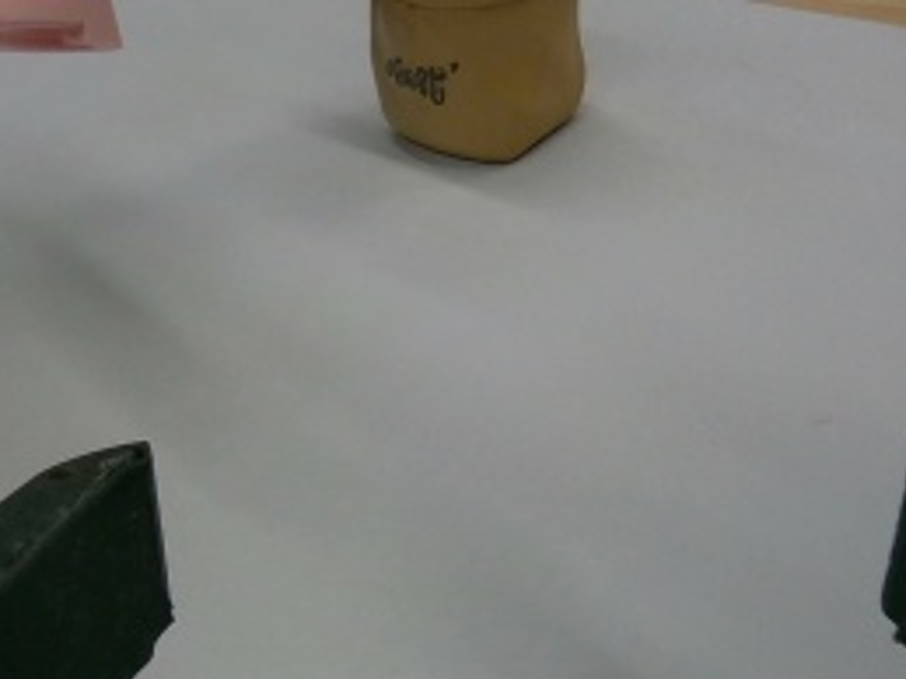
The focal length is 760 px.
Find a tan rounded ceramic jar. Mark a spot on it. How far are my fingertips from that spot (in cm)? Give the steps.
Where the fingertips would meet: pixel (513, 478), depth ≈ 11.2 cm
Tan rounded ceramic jar: pixel (477, 61), depth ≈ 26.1 cm
Forward = object depth - fingertip depth = 26.1 - 11.2 = 14.9 cm
Right of the fingertips ≈ 0.0 cm
Down from the fingertips ≈ -13.3 cm
Total distance = √(forward² + right² + down²) = √(14.9² + 0.0² + (-13.3)²) = 20.0 cm
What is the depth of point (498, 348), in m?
0.22
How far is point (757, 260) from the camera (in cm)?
23.1
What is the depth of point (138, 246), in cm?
29.0
